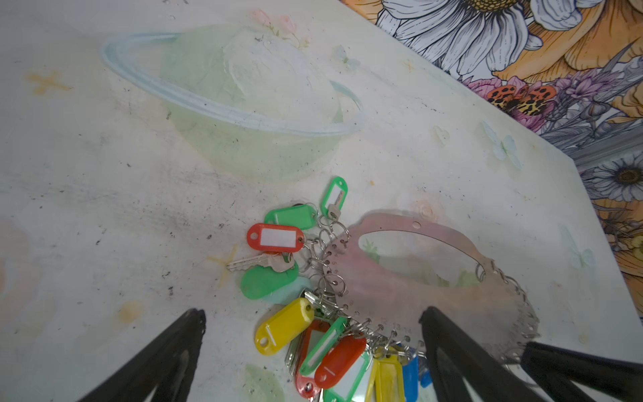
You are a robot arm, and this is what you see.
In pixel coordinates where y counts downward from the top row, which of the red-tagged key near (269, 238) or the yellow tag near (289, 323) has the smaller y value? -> the red-tagged key
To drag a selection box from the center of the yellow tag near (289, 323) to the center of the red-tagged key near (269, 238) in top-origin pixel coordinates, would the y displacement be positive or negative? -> negative
